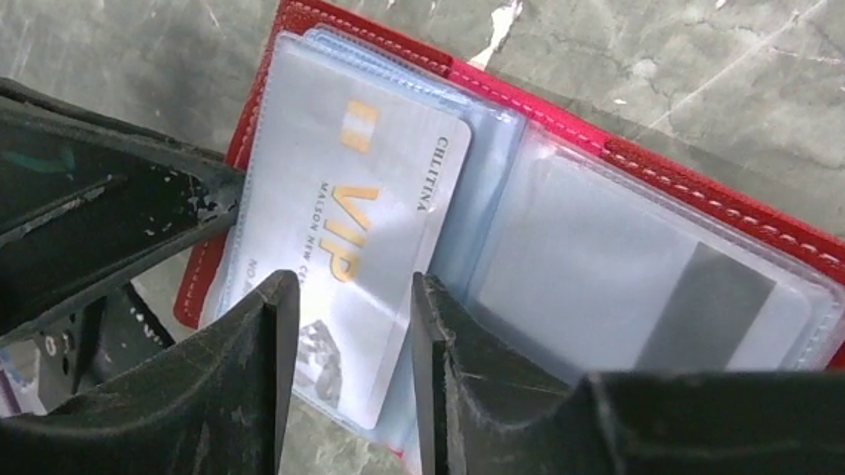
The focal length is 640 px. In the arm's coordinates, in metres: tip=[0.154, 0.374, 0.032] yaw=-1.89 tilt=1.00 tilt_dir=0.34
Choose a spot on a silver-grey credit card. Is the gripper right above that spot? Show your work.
Silver-grey credit card: pixel (360, 151)
Going straight down, the gripper lands at: (382, 281)
Gap right in the image ≈ -0.005 m
Gap up in the image ≈ 0.032 m
Image right, in the arm's axes = (cos(yaw), sin(yaw)) = (cos(-1.89), sin(-1.89)) = (-0.314, -0.949)
Image up, in the arm's axes = (-sin(yaw), cos(yaw)) = (0.949, -0.314)
Move = gap right × image right + gap up × image up = -0.005 × (-0.314, -0.949) + 0.032 × (0.949, -0.314) = (0.032, -0.005) m
Target = tip + move = (0.154, 0.374) + (0.032, -0.005) = (0.186, 0.369) m
Distance to move = √(0.032² + (-0.005)²) = 0.032 m
Lined up (within 0.02 m)? 0.032 ≥ 0.02, so no
